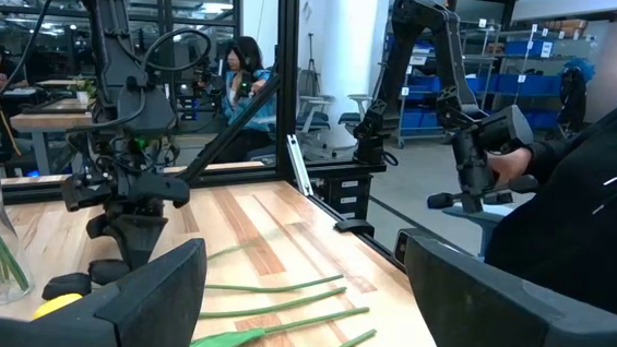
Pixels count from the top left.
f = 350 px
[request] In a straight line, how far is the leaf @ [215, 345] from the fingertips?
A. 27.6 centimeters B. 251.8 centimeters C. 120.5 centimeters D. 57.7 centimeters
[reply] A.
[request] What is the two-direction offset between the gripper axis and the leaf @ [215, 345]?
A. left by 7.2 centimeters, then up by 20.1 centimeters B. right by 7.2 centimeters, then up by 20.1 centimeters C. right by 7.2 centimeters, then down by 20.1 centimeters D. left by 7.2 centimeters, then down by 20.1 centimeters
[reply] D.
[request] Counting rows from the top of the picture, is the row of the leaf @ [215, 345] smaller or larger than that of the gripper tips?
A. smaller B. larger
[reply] B.
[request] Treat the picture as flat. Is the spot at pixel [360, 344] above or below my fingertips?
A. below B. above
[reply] A.
